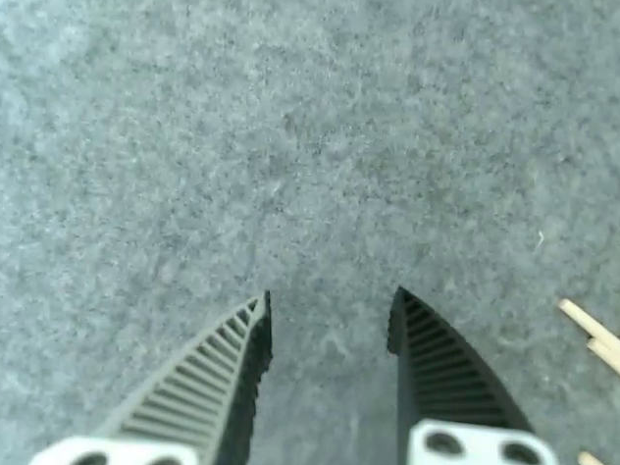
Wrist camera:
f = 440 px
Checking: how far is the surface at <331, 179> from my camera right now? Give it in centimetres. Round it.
Roughly 16 cm
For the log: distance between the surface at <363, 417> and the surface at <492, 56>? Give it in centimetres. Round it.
Roughly 15 cm
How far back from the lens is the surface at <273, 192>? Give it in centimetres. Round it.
Roughly 15 cm
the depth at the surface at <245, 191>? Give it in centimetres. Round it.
Roughly 15 cm
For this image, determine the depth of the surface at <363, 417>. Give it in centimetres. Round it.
Roughly 15 cm
